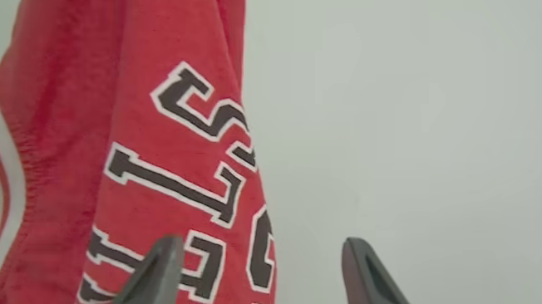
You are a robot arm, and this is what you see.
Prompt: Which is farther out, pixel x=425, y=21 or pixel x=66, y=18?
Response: Pixel x=425, y=21

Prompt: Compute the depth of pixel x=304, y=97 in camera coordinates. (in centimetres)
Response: Approx. 73.3 cm

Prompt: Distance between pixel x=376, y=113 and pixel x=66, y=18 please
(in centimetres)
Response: Approx. 56.0 cm

